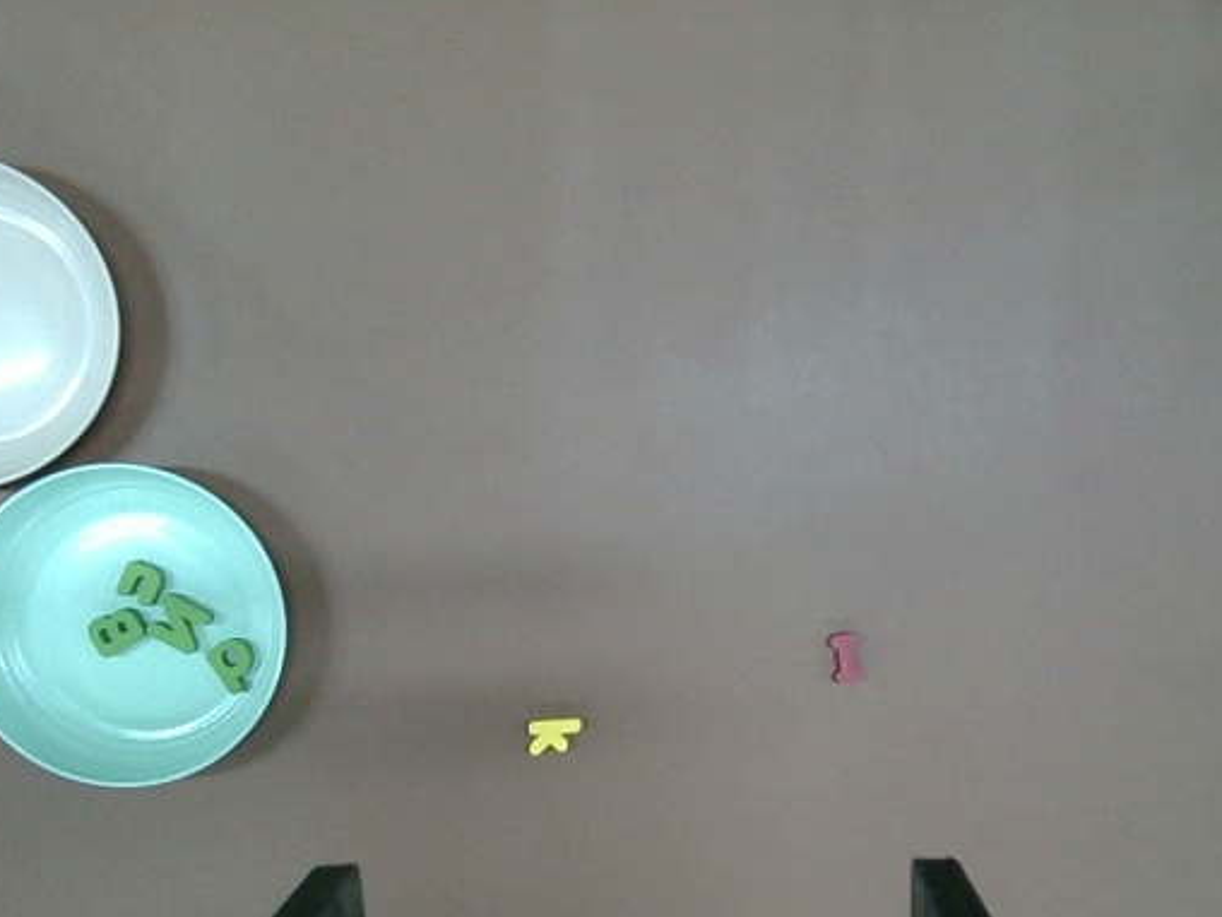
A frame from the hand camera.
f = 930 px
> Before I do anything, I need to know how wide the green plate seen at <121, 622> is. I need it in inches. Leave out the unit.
7.7
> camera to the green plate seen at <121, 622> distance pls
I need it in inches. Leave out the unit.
22.8
